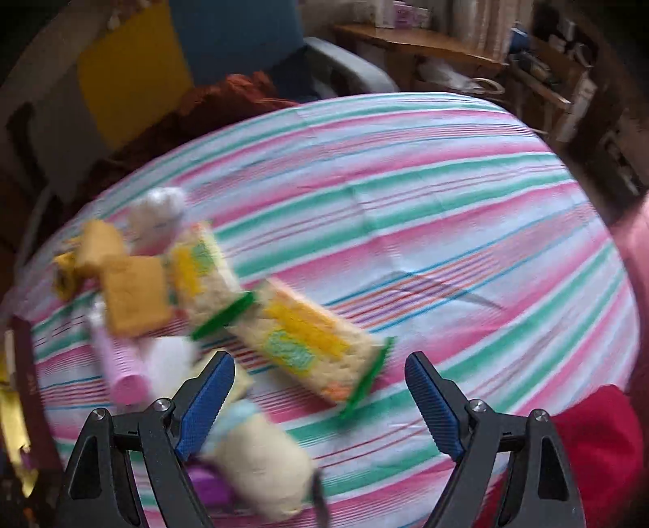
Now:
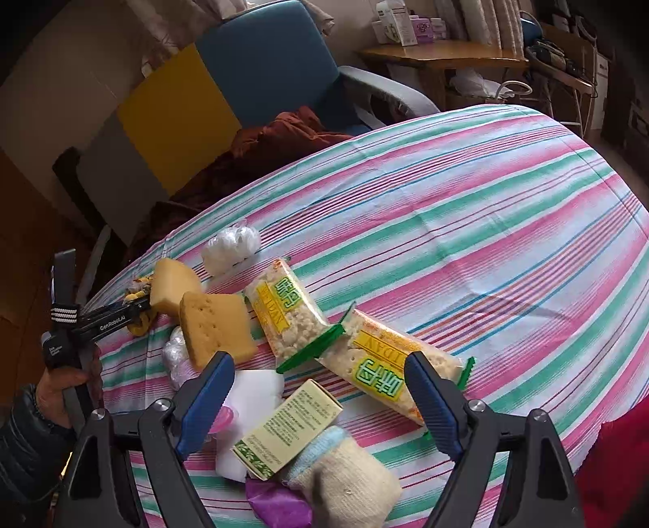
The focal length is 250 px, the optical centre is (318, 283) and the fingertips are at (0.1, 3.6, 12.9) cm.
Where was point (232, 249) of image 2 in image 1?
[156, 211]
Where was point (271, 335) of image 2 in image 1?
[185, 301]
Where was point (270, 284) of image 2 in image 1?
[187, 247]
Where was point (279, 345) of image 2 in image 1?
[191, 311]
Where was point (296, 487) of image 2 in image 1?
[209, 463]
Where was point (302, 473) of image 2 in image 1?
[214, 449]
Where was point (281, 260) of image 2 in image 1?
[201, 223]
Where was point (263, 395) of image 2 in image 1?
[175, 364]
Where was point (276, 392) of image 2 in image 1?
[188, 362]
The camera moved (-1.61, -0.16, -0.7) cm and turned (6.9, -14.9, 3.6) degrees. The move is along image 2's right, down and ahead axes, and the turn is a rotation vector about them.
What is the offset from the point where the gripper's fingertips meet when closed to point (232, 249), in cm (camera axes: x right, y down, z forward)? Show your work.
In image 1: (156, 211)
Lens distortion: too large to triangulate
Depth ≈ 26.1 cm
Right of the camera ≈ -9.4 cm
Down from the camera ≈ -3.8 cm
Offset = (right, down, depth) - fingertips = (-9.4, -3.8, 26.1) - (0.1, 3.6, 12.9) = (-9.5, -7.4, 13.2) cm
Between the fingers? no
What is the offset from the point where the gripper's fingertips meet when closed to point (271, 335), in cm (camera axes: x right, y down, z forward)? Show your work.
In image 1: (185, 301)
Lens distortion: too large to triangulate
Depth ≈ 19.7 cm
Right of the camera = (x - centre x) * depth / focal length = (271 - 318) * 19.7 / 250 = -3.7 cm
Down from the camera = (y - centre y) * depth / focal length = (335 - 283) * 19.7 / 250 = 4.1 cm
Offset = (right, down, depth) - fingertips = (-3.7, 4.1, 19.7) - (0.1, 3.6, 12.9) = (-3.8, 0.5, 6.8) cm
Between the fingers? no
